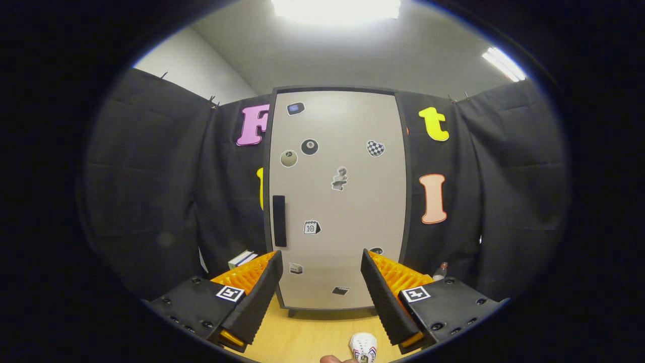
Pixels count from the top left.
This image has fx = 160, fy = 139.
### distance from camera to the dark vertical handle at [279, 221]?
About 15.1 inches from the camera.

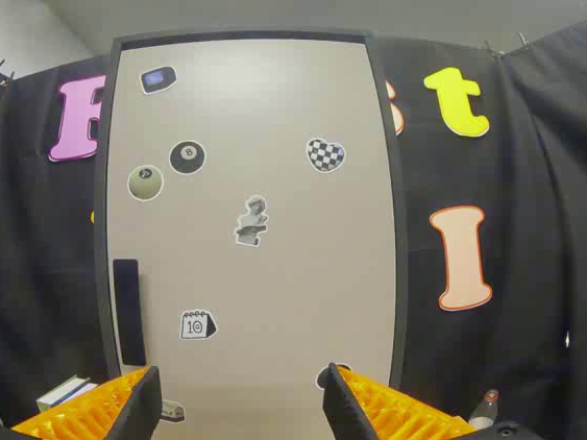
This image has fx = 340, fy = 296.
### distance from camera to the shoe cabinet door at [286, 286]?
About 15.4 inches from the camera.

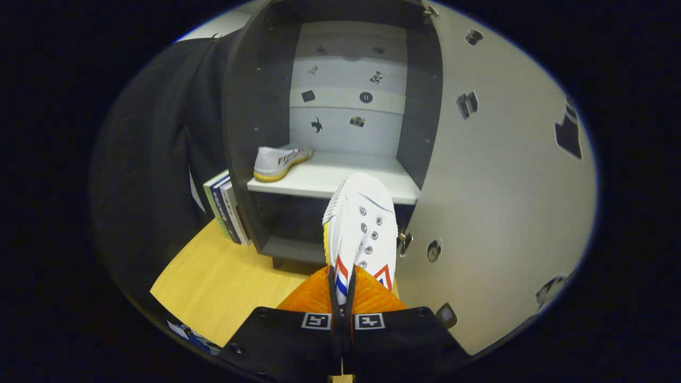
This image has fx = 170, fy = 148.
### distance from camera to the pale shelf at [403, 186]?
About 14.0 inches from the camera.

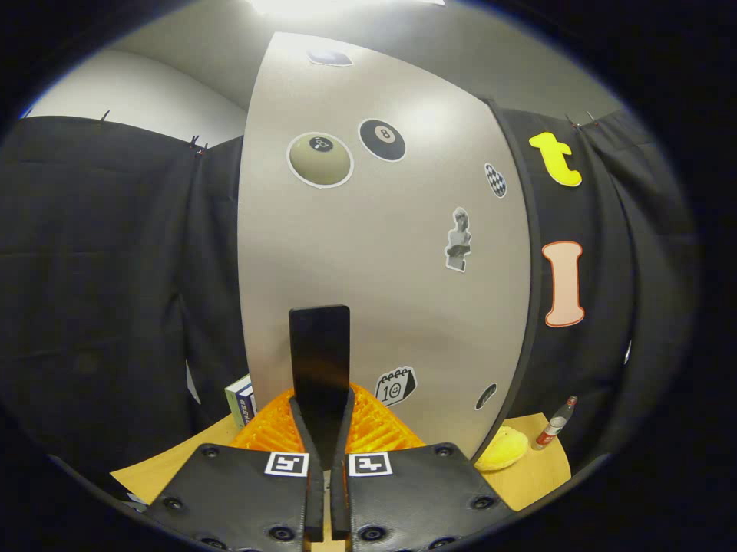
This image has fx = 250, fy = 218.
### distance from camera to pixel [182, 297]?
About 30.8 inches from the camera.

